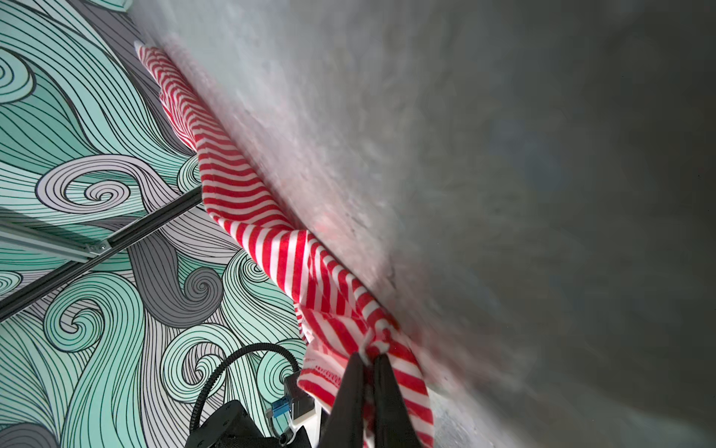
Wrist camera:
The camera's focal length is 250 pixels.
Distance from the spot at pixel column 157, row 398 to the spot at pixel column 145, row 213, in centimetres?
They're about 43.9 cm apart.

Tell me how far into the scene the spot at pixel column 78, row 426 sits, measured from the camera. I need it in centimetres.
About 56.5 cm.

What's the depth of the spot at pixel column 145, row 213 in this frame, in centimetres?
Roughly 68.4 cm from the viewpoint.

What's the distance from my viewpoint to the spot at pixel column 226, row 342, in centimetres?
Around 66.8 cm.

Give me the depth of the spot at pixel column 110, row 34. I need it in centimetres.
I'd estimate 37.4 cm.

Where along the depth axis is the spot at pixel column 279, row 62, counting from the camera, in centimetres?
The spot at pixel column 279, row 62 sits about 5.1 cm away.

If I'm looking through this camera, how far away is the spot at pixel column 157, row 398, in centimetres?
The depth is 60.6 cm.

